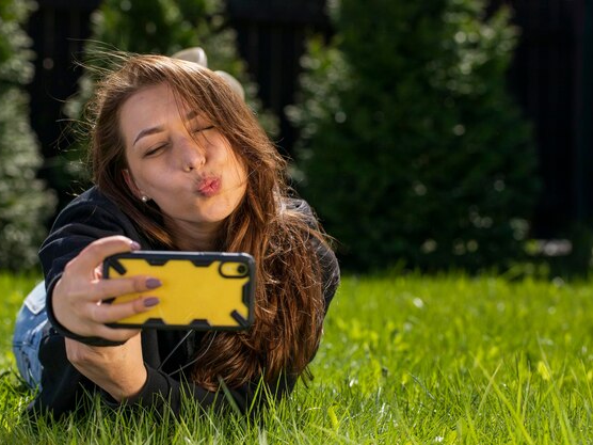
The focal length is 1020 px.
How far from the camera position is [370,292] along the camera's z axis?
5091mm

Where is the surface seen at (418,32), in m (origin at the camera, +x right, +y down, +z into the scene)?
(0.83, -1.29, 6.92)

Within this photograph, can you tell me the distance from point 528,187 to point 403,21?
143 centimetres

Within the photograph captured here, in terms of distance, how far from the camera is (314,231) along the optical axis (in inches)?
93.7

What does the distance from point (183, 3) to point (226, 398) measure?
17.4 ft

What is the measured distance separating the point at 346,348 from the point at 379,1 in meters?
3.85

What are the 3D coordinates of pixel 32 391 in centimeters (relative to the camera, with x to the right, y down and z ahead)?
(-69, 44, 265)

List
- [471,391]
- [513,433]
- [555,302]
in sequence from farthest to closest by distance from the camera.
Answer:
[555,302], [471,391], [513,433]

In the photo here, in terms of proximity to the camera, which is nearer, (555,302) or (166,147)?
(166,147)

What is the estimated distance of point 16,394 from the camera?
2.61 m

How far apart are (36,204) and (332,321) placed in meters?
2.99

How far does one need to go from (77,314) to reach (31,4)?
6.17 meters

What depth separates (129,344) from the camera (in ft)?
6.10

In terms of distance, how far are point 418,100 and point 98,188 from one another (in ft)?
16.2

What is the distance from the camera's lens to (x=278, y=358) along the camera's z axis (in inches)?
88.8

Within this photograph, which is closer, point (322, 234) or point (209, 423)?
point (209, 423)

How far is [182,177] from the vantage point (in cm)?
201

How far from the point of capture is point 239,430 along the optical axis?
200 centimetres

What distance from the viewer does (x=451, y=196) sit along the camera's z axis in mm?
6829

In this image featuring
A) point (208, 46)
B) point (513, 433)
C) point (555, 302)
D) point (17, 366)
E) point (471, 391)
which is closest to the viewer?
point (513, 433)

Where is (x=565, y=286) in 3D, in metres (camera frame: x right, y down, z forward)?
(1.52, 0.36, 5.75)

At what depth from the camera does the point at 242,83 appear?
23.3ft
